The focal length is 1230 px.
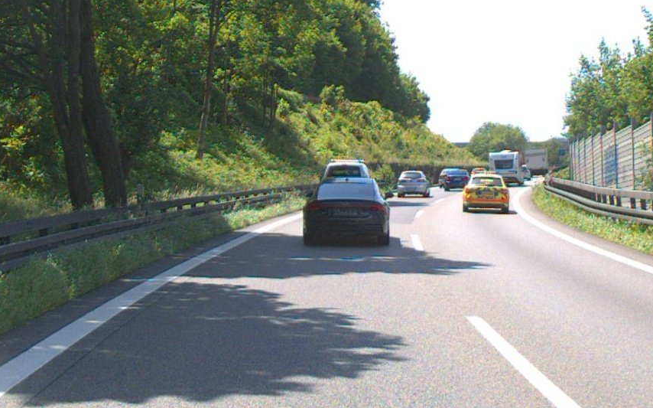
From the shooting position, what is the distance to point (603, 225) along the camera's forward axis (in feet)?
112

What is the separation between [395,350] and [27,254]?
625 centimetres

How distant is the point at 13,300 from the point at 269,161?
5957 centimetres

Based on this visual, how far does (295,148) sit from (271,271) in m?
60.1

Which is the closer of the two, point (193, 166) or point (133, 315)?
point (133, 315)

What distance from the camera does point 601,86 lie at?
65.9 m

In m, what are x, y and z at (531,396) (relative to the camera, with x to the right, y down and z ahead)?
(1.46, 1.31, 8.88)

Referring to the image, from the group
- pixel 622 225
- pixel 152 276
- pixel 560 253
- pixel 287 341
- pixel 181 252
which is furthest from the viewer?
pixel 622 225

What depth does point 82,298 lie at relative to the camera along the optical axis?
14855 mm

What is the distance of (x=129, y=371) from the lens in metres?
9.61

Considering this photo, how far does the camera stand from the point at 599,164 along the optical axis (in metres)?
50.6

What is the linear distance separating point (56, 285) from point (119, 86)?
128 ft

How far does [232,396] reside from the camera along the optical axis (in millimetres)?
8512

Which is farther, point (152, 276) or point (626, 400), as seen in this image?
point (152, 276)

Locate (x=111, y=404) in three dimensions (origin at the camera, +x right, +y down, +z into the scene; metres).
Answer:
(-1.42, 1.26, 8.19)

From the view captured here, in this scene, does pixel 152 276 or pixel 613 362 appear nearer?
pixel 613 362

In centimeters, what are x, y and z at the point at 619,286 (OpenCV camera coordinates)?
(425, 114, 1805)

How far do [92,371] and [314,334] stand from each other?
2926mm

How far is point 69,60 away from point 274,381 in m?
19.0

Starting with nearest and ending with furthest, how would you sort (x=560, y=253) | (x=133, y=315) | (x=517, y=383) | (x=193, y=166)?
(x=517, y=383), (x=133, y=315), (x=560, y=253), (x=193, y=166)

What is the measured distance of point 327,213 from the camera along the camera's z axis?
25.5 metres

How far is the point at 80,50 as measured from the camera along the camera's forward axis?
27.1 m

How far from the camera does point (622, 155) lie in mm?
43240
